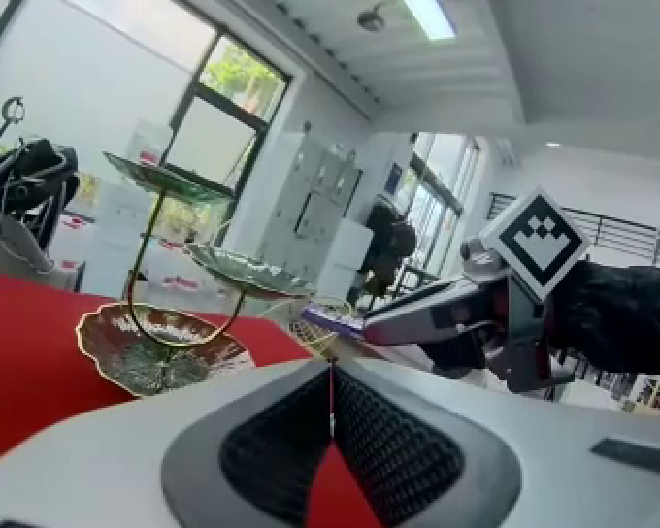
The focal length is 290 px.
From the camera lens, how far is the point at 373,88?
3.125 meters

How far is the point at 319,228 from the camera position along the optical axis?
3015mm

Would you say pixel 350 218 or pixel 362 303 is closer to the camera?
pixel 350 218

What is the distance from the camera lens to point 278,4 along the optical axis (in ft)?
6.971

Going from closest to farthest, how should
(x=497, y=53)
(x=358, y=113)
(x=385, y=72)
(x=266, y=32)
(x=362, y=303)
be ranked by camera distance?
(x=497, y=53) → (x=266, y=32) → (x=385, y=72) → (x=358, y=113) → (x=362, y=303)

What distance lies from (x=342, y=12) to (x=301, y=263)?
2.461m

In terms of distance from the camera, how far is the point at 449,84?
2.524 meters

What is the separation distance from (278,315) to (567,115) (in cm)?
345.3

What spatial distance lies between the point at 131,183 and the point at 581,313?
2.387m

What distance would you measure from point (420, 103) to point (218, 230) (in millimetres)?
2766

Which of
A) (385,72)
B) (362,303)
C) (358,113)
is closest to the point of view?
(385,72)

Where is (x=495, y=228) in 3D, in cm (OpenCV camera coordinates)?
(12.6, -2.4, 20.4)

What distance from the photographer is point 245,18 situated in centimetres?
208.0

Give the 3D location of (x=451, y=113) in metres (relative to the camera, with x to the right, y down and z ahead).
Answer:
(1.360, -1.631, 2.818)

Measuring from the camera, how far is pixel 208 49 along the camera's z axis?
2252 mm

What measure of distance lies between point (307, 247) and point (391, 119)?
198.6cm

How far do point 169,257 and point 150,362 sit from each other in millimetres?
2234

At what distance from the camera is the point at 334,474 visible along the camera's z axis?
13.53 inches

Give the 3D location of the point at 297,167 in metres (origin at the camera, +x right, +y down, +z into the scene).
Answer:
(-0.301, -0.886, 2.598)

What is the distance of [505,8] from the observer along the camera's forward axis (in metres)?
1.361

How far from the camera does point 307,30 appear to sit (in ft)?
7.879

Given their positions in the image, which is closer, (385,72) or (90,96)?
(90,96)

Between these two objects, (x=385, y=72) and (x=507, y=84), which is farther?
(x=385, y=72)
